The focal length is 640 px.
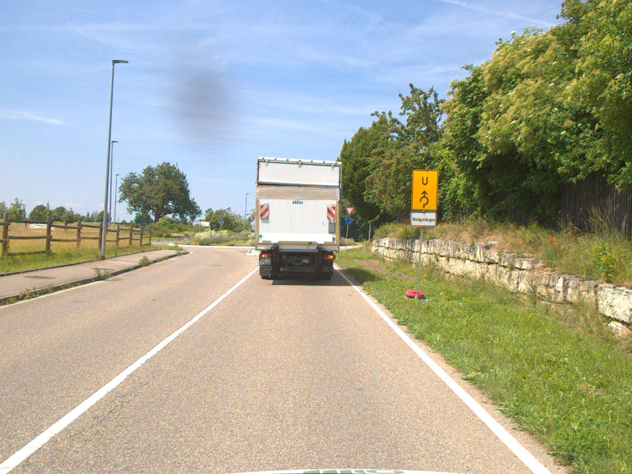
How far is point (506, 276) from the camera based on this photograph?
1559 cm

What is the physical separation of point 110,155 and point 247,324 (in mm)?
18423

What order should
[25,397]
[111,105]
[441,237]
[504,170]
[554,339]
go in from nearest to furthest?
[25,397], [554,339], [504,170], [441,237], [111,105]

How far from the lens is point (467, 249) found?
1962 centimetres

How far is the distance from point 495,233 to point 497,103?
355 centimetres

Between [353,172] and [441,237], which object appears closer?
[441,237]

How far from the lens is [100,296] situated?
1495cm

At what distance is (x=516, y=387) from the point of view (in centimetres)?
636

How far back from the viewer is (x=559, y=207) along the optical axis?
59.1 feet

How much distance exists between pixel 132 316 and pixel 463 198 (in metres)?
16.2

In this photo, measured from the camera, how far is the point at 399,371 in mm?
7428

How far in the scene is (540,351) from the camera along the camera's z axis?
8.68 meters

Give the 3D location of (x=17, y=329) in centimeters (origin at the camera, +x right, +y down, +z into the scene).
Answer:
(-460, 136, 987)

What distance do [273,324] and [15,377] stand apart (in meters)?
5.00

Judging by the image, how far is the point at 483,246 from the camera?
17.8 meters

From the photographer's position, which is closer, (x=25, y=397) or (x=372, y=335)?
(x=25, y=397)

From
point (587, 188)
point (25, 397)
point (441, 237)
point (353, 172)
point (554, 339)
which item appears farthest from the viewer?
point (353, 172)

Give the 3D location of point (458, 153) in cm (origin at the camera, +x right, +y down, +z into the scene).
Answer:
(442, -246, 1967)

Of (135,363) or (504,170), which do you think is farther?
(504,170)

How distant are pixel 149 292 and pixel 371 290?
5.84 meters

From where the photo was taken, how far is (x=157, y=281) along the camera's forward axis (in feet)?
64.4

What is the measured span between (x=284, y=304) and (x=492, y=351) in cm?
669

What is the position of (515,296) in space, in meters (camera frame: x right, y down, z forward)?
(4.43, 1.26, 14.12)
